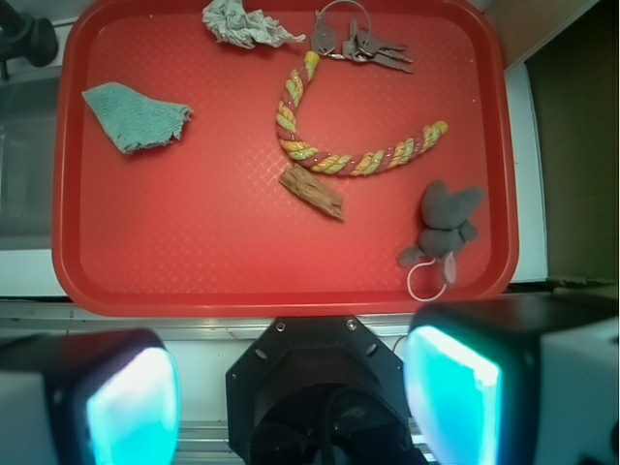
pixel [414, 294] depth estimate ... 27.7 centimetres
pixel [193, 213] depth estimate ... 27.8 centimetres
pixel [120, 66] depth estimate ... 28.4 centimetres
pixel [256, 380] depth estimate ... 26.1 centimetres
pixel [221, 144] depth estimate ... 28.1 centimetres
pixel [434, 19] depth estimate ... 29.6 centimetres
